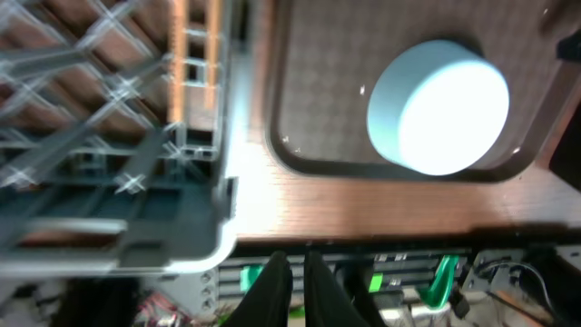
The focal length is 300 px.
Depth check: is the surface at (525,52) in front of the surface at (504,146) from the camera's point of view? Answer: yes
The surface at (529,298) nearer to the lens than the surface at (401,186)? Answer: no
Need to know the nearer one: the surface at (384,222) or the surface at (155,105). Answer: the surface at (155,105)
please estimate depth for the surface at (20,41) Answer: around 198 millimeters
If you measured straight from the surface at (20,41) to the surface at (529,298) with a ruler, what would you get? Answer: around 596 millimeters
